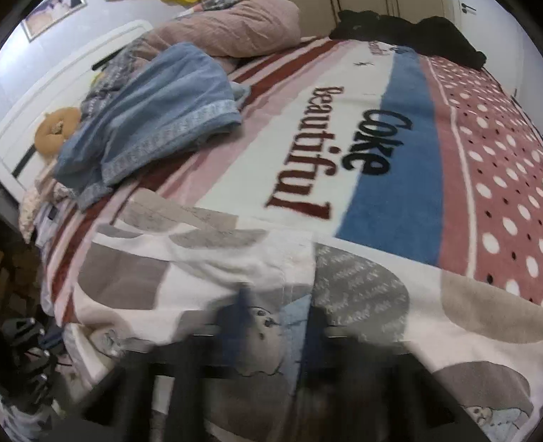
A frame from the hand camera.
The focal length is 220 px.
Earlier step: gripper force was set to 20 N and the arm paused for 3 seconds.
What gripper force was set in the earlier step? 20 N
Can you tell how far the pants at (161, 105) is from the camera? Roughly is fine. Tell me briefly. That's 25 cm.
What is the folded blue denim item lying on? It is lying on the bed.
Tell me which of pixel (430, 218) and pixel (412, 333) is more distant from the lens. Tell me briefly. Pixel (430, 218), by depth.
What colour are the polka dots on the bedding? The polka dots are white.
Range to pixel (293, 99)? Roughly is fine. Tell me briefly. About 32 cm from the camera.
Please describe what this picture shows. It shows a bed with printed, striped and polka-dot bedding, with clothes and crumpled fabric lying on it and a blurry dark gripper at the bottom.
